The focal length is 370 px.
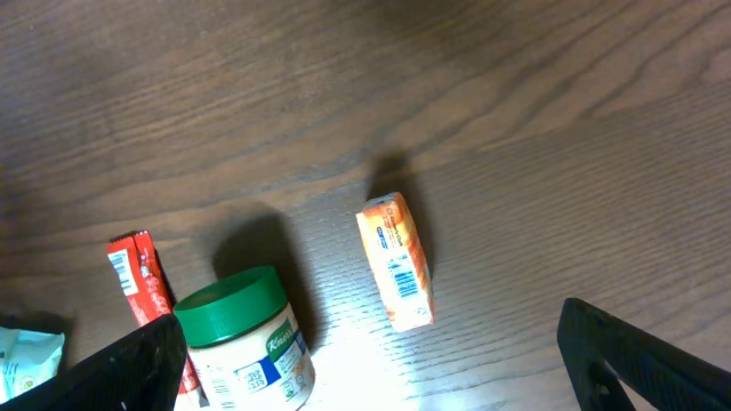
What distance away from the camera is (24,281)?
28.3cm

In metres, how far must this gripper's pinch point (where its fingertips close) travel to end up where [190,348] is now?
0.168

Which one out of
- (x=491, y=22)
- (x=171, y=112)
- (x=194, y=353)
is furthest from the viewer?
(x=171, y=112)

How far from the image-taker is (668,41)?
232mm

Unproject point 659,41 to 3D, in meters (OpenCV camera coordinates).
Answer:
(0.188, -0.103, 0.232)

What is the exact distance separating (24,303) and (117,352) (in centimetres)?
30.4

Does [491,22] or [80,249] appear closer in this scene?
[491,22]

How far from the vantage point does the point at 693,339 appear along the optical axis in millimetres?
254

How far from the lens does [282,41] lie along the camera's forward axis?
248 mm

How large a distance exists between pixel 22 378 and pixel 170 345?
0.883 ft

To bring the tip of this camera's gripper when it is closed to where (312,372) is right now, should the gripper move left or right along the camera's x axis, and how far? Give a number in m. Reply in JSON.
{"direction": "left", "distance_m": 0.032}

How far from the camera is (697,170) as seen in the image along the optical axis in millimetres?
240

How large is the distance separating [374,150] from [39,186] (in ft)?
0.819

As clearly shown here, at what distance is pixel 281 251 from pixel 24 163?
0.202 m

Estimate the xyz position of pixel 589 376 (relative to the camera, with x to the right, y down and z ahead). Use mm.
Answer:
(52, 39, 83)

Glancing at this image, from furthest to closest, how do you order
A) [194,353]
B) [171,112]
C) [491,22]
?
[171,112] → [491,22] → [194,353]

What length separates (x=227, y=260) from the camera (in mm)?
270

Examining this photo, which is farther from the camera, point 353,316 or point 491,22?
point 353,316

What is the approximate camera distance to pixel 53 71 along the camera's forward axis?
26.1 cm

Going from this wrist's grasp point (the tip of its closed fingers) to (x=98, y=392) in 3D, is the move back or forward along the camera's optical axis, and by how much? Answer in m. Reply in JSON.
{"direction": "back", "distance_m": 0.028}

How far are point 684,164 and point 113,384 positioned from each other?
31.6 centimetres

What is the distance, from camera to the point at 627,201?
0.806 feet

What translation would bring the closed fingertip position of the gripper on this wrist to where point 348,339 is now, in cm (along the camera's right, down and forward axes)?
(-0.9, 6.5, 17.6)

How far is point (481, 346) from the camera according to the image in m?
0.265

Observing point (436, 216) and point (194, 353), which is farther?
point (436, 216)

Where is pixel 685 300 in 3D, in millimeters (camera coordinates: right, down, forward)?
(222, 67, 251)

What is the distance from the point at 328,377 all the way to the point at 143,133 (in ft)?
0.732
